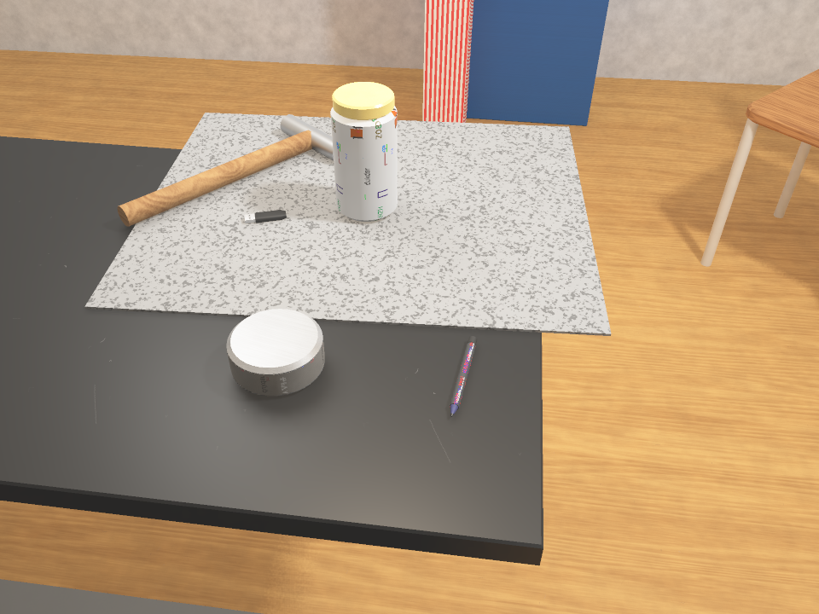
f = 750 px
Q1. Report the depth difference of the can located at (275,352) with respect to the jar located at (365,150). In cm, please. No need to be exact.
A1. -15

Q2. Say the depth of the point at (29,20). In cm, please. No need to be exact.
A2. 308

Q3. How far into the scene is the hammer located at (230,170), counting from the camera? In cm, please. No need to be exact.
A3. 90

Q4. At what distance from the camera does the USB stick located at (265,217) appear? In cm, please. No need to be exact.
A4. 85

